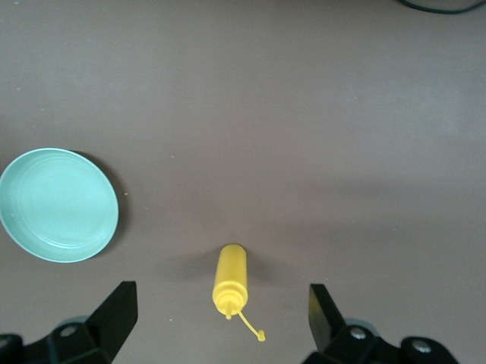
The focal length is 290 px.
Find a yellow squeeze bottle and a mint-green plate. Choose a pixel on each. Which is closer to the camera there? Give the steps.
Yellow squeeze bottle: pixel (230, 293), depth ≈ 38.6 cm
Mint-green plate: pixel (59, 204), depth ≈ 50.5 cm
Compare the depths: 38.6 < 50.5
Answer: yellow squeeze bottle
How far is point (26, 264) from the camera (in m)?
0.53
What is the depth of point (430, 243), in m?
0.53
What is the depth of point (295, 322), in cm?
56.1
